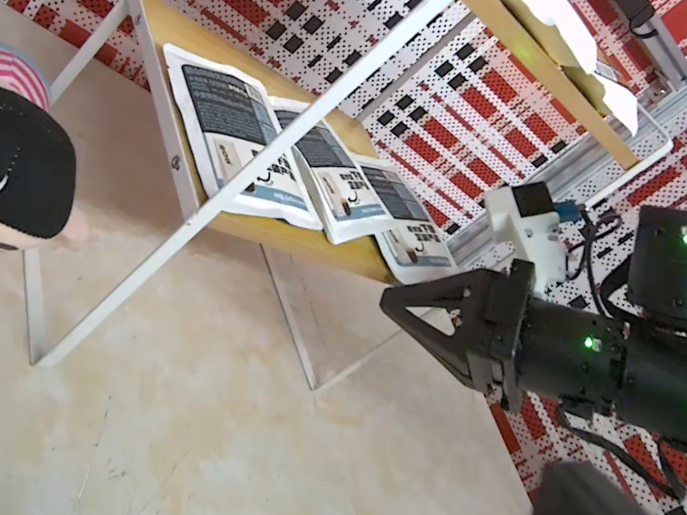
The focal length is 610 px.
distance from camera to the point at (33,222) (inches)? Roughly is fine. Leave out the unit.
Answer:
14
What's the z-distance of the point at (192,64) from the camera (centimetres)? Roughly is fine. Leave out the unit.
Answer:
38
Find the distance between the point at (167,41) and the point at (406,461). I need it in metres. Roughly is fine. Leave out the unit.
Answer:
0.46
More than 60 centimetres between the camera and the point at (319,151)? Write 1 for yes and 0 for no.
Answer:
0
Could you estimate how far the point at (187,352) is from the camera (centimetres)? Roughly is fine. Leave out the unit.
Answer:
49
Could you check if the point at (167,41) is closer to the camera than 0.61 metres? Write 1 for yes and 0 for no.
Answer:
1
